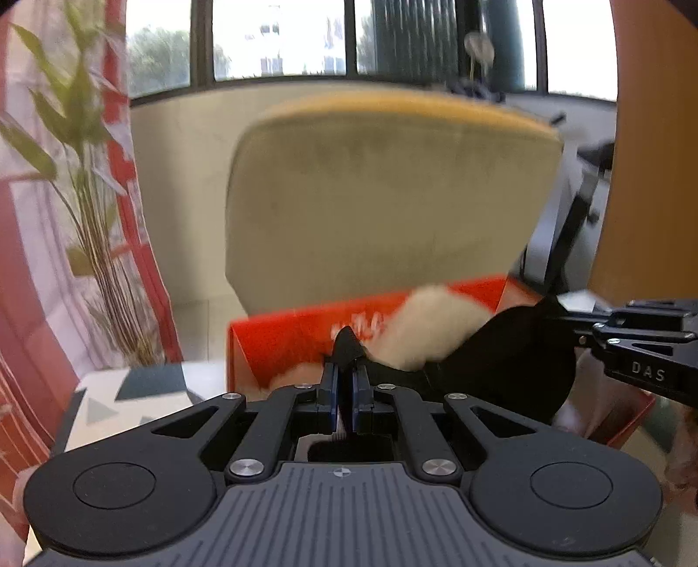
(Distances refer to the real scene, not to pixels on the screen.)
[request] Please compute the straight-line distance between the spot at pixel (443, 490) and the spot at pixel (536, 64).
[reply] 183.4 cm
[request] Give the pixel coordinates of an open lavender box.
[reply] not in view
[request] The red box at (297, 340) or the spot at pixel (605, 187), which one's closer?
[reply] the red box at (297, 340)
